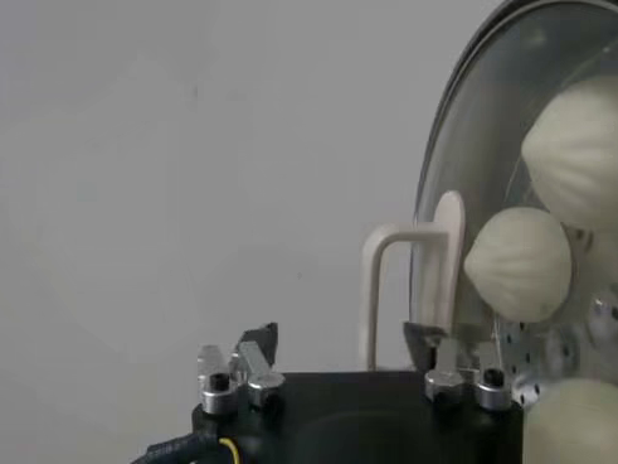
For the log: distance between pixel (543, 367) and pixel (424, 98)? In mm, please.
Around 343 millimeters.

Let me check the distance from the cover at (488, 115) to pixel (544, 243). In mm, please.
Best guess: 94 millimeters.

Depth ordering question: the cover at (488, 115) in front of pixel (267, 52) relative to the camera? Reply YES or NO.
YES

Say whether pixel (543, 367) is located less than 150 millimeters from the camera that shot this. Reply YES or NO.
NO

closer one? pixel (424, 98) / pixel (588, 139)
Pixel (588, 139) is nearer the lens.

